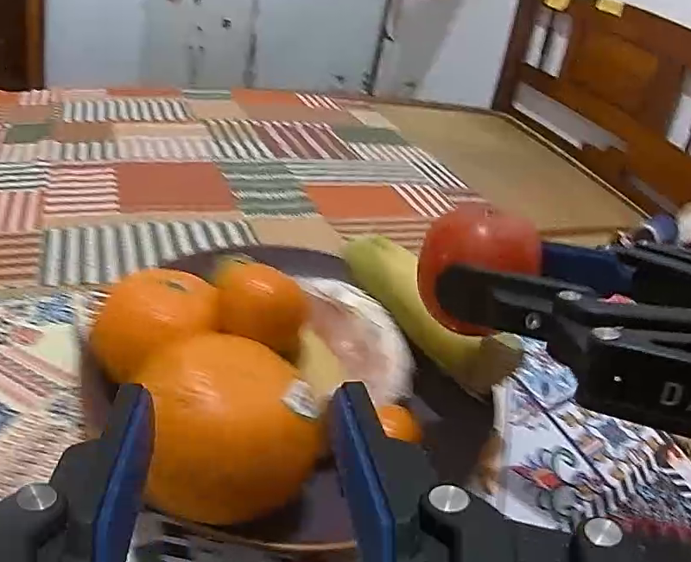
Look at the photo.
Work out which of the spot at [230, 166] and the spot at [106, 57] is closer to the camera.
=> The spot at [230, 166], it seems.
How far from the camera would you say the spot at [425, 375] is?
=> Close to 0.271 metres.
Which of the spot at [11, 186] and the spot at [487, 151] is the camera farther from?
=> The spot at [487, 151] lies farther out.
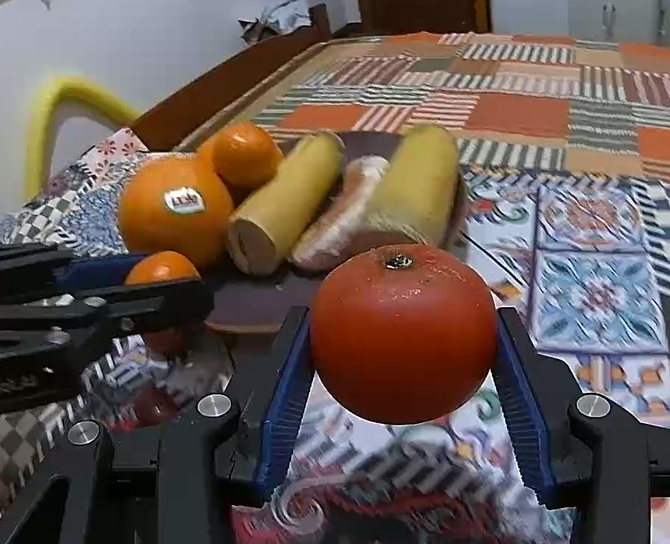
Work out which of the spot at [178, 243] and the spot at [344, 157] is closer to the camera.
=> The spot at [178, 243], it seems.
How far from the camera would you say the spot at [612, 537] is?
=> Close to 0.046 metres.
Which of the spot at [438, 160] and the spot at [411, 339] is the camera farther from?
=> The spot at [438, 160] lies farther out.
